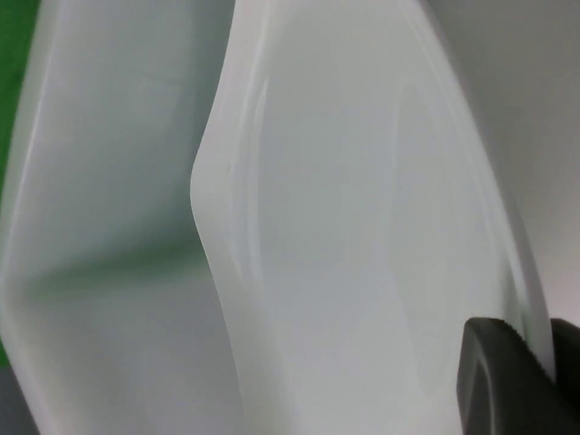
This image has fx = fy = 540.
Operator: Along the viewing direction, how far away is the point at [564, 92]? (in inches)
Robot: About 8.7 inches.
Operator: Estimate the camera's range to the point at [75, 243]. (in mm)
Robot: Roughly 336 millimeters.
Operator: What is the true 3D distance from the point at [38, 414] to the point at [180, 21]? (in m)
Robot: Around 0.218 meters, point to point.
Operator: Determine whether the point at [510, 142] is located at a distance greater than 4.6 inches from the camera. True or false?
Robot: True.
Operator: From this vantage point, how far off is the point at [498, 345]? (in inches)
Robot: Somewhere near 4.0 inches.
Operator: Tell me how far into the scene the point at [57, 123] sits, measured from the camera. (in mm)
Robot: The point at [57, 123] sits about 280 millimeters away.
